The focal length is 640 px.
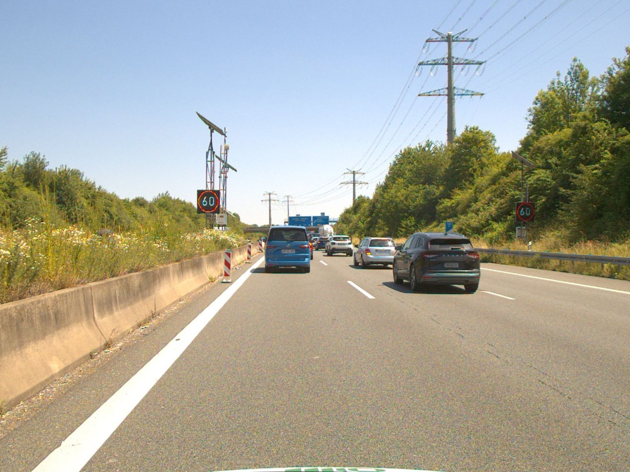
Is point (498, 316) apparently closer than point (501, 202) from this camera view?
Yes

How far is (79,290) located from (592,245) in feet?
87.0

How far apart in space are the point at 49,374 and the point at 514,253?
3321cm

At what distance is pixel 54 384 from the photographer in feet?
20.9

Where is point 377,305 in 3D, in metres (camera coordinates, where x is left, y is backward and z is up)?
(-1.39, -14.17, -1.47)

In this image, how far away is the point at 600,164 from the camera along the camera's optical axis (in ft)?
129

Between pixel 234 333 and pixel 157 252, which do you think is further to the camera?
pixel 157 252

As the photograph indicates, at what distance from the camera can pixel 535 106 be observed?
184ft

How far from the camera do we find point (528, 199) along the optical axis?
149ft

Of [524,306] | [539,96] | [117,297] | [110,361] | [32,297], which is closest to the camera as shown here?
[32,297]

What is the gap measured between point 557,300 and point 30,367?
41.6 feet

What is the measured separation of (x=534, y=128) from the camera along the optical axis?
56.3 m

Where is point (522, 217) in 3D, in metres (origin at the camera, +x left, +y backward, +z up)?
(-12.66, -39.14, 1.10)

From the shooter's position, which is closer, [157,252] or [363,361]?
[363,361]

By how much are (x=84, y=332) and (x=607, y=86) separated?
1789 inches

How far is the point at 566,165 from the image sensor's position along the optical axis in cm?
4177

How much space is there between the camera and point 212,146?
32066 millimetres

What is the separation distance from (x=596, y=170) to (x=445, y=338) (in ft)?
108

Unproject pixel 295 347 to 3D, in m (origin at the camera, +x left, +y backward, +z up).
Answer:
(0.26, -8.73, -1.47)

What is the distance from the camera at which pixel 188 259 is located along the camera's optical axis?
1741 centimetres

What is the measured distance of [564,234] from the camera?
3642cm

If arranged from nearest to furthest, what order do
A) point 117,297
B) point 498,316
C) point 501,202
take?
point 117,297 → point 498,316 → point 501,202

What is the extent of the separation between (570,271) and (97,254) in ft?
75.1
